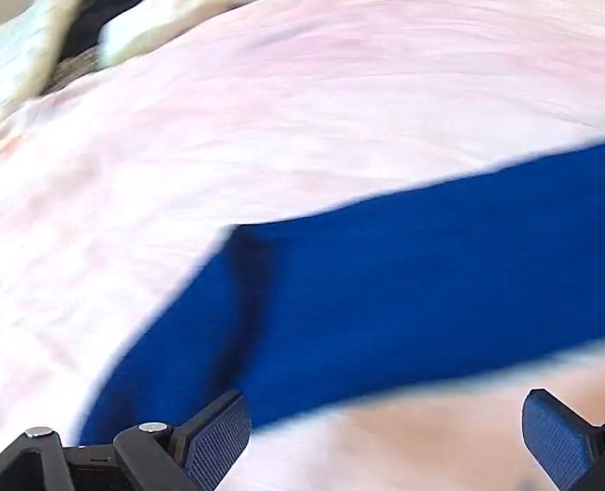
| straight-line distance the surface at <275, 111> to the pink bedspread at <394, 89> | 3.6 inches |
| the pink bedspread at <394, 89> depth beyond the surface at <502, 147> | 3.4 inches |
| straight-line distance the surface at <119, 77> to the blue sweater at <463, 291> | 19.2 inches |
